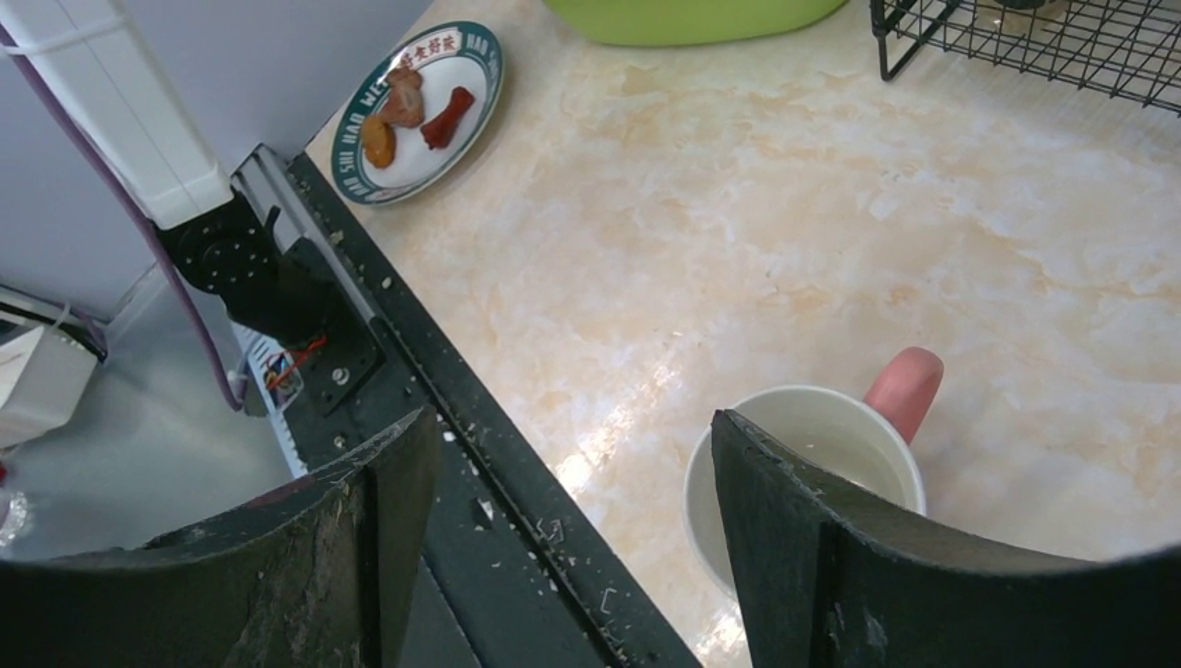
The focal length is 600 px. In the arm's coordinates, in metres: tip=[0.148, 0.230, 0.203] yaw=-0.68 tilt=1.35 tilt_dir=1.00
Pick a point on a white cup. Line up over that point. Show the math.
White cup: pixel (850, 434)
Where the gripper would land: (690, 491)
Error right in the picture ≈ 0.059 m
Error up in the picture ≈ 0.017 m
Picture right, in the arm's axes = (cos(yaw), sin(yaw)) = (cos(-0.68), sin(-0.68)) = (0.778, -0.629)
Picture up, in the arm's axes = (-sin(yaw), cos(yaw)) = (0.629, 0.778)
Move = error right × picture right + error up × picture up = 0.059 × (0.778, -0.629) + 0.017 × (0.629, 0.778) = (0.057, -0.024) m
Goal = tip + move = (0.148, 0.230) + (0.057, -0.024) = (0.205, 0.206) m
Length of the move = √(0.057² + (-0.024)²) = 0.062 m
Lined up before moving (within 0.02 m)? 0.062 ≥ 0.02, so no
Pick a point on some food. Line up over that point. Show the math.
Food: pixel (440, 128)
Where the gripper would land: (690, 491)
Error right in the picture ≈ -0.220 m
Error up in the picture ≈ 0.345 m
Picture right, in the arm's axes = (cos(yaw), sin(yaw)) = (cos(-0.68), sin(-0.68)) = (0.778, -0.629)
Picture up, in the arm's axes = (-sin(yaw), cos(yaw)) = (0.629, 0.778)
Move = error right × picture right + error up × picture up = -0.220 × (0.778, -0.629) + 0.345 × (0.629, 0.778) = (0.046, 0.407) m
Goal = tip + move = (0.148, 0.230) + (0.046, 0.407) = (0.194, 0.637) m
Length of the move = √(0.046² + 0.407²) = 0.410 m
Lined up before moving (within 0.02 m)? 0.410 ≥ 0.02, so no
